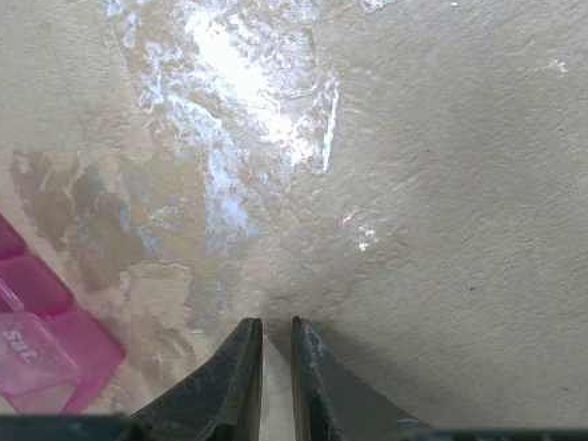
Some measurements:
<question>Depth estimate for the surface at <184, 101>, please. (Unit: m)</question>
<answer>0.154</answer>
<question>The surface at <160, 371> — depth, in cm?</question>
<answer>17.5</answer>
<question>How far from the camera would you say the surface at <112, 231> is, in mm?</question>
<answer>173</answer>
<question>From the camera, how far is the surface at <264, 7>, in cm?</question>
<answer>14.0</answer>
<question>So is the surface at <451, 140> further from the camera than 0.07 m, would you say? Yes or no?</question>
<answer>Yes</answer>
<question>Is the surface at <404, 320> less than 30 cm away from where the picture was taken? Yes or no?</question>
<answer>Yes</answer>
